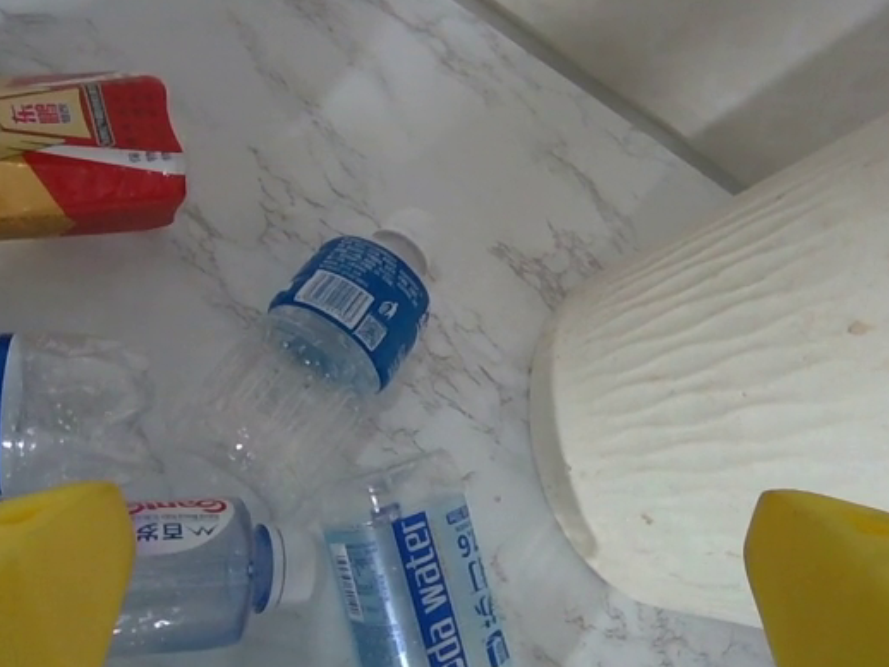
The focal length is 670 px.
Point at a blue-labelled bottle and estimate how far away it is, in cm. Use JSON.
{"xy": [431, 648], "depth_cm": 26.5}
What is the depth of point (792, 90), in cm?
51.1
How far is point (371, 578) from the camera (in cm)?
27.2
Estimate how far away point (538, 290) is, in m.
0.425
